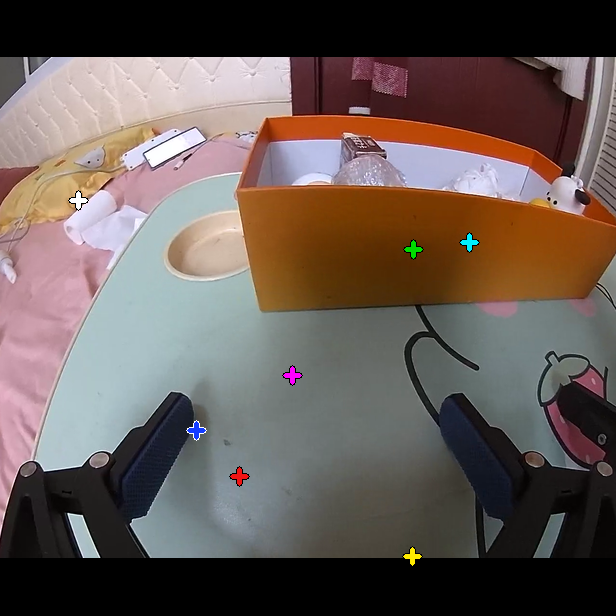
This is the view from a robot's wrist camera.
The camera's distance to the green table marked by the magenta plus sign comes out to 12.4 centimetres.
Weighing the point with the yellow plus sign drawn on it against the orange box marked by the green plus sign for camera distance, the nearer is the point with the yellow plus sign drawn on it.
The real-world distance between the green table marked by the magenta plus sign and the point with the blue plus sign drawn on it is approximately 4.7 centimetres.
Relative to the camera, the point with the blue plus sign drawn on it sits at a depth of 10.7 centimetres.
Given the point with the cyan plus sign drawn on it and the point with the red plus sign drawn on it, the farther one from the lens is the point with the cyan plus sign drawn on it.
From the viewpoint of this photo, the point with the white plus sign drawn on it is 48.5 centimetres away.
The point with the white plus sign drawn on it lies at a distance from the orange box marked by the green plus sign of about 70.2 centimetres.
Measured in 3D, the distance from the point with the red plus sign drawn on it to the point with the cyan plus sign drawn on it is 13.5 centimetres.
